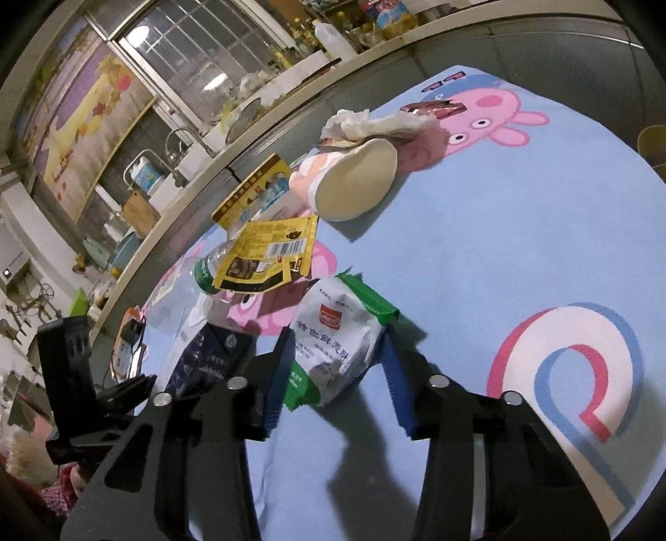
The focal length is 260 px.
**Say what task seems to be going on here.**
Picking up trash from a table

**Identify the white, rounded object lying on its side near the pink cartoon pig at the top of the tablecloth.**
It looks like a used paper cup.

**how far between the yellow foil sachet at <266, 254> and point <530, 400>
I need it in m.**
0.222m

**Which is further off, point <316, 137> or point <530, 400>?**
point <316, 137>

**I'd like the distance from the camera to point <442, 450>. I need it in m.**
0.047m

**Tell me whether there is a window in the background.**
Yes, there is.

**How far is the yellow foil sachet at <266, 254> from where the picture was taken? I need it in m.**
0.228m

